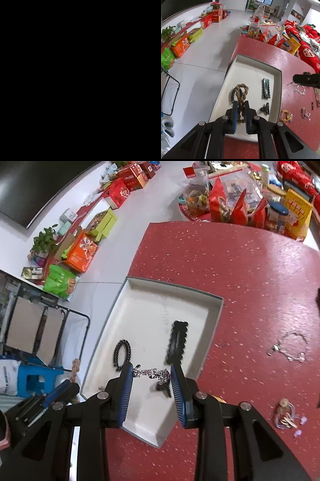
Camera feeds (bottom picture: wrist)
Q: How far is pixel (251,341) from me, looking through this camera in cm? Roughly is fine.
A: 24
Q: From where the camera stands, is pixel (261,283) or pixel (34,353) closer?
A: pixel (261,283)
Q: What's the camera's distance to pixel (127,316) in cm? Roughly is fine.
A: 33
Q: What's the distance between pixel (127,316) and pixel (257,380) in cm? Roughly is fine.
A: 30
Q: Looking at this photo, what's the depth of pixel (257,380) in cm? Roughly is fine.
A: 21
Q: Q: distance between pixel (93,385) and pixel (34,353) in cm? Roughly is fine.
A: 105
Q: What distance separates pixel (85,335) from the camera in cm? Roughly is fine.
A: 108
